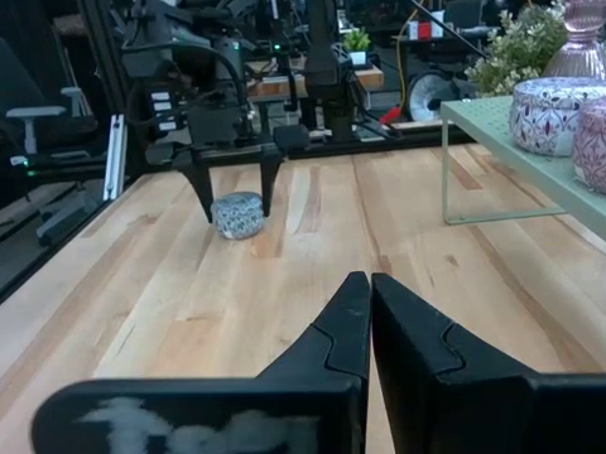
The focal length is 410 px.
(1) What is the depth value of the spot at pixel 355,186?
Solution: 59.5 centimetres
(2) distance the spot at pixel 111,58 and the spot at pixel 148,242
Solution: 34.5 centimetres
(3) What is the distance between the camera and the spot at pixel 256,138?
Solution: 47.7 centimetres
